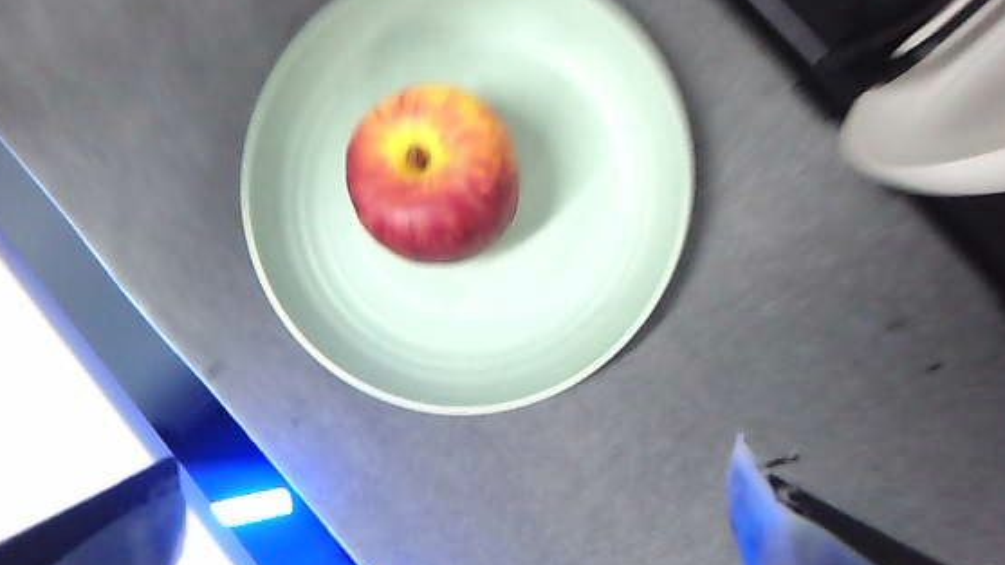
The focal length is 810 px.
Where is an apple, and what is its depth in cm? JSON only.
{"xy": [432, 163], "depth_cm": 31.4}
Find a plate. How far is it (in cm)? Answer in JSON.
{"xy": [488, 334], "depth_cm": 37.6}
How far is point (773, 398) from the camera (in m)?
0.369
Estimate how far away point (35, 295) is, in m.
0.401
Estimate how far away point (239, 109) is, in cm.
39.6
